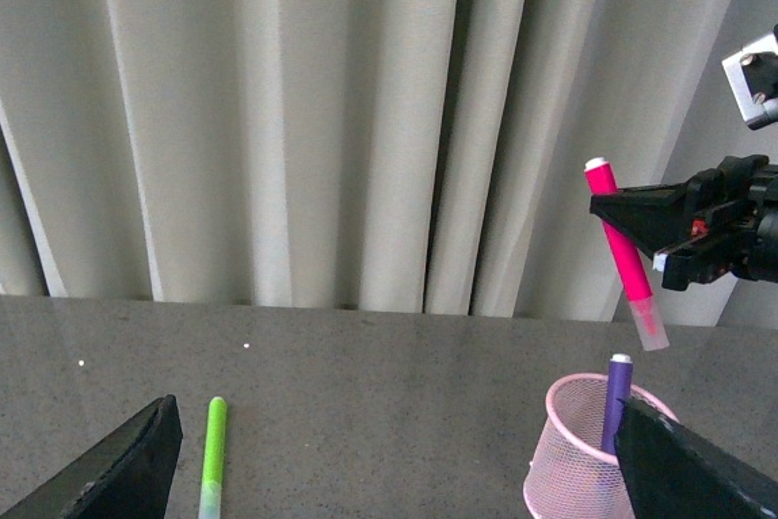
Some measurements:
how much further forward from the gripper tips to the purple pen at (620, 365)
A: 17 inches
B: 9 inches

B: 9 inches

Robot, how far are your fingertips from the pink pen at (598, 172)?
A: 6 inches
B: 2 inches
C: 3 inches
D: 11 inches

D: 11 inches

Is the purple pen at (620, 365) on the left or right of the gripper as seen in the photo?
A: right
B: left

A: right

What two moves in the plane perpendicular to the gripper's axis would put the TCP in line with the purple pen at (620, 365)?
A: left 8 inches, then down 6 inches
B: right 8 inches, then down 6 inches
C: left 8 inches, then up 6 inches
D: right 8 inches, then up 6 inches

B: right 8 inches, then down 6 inches

